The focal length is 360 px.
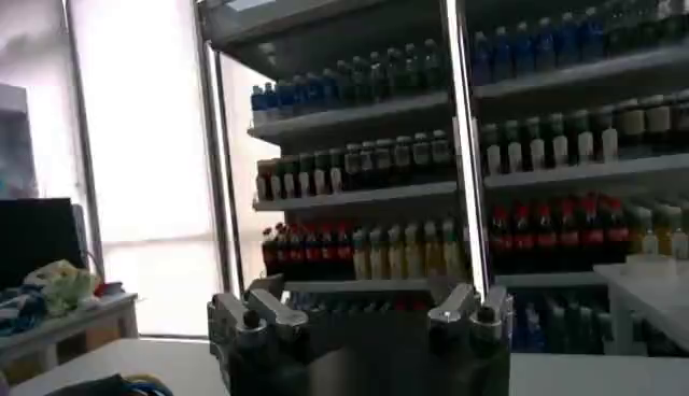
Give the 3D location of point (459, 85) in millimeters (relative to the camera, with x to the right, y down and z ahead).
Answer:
(373, -402, 1196)

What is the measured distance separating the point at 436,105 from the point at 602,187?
772mm

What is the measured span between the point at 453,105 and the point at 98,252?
3.002 m

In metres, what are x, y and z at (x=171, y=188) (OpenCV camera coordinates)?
(-1.292, -0.119, 2.595)

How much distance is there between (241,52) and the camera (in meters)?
1.621

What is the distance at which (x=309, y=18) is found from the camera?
4.687 ft

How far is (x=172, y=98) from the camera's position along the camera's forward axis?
100.21 inches

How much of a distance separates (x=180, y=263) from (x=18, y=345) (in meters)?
1.601

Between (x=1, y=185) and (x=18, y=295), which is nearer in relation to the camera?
(x=18, y=295)

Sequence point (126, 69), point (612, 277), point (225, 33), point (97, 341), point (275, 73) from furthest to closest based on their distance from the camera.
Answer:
1. point (126, 69)
2. point (97, 341)
3. point (275, 73)
4. point (225, 33)
5. point (612, 277)

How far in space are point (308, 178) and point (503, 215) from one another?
0.798 meters

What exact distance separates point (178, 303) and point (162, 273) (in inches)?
10.22

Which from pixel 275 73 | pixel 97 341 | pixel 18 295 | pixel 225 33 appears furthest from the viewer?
pixel 97 341

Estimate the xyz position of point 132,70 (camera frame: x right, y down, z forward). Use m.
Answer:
(-1.620, -1.011, 2.655)

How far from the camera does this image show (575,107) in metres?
1.447

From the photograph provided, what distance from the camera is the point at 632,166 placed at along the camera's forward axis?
1.153 metres

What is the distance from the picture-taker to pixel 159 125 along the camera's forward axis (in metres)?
2.600

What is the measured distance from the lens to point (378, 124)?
1596 mm

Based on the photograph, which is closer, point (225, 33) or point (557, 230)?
point (557, 230)

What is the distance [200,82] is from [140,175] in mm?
870

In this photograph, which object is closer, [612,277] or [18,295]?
[612,277]

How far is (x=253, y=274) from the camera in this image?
7.757 feet

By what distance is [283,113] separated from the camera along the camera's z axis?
1634mm
